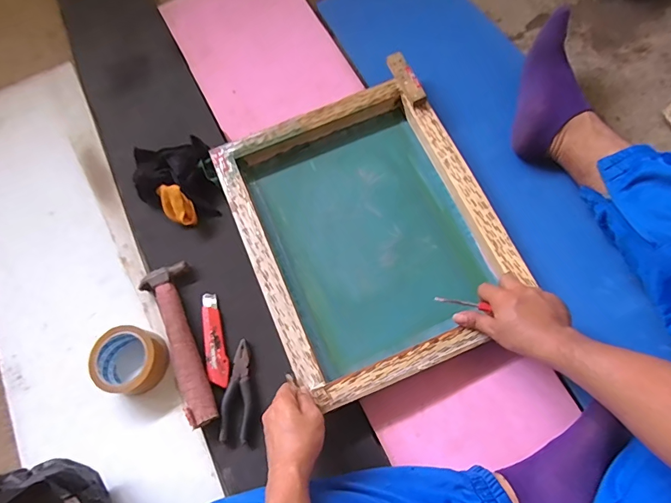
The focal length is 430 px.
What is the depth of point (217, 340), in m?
0.670
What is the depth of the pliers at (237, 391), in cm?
64.4
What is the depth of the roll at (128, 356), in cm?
65.7
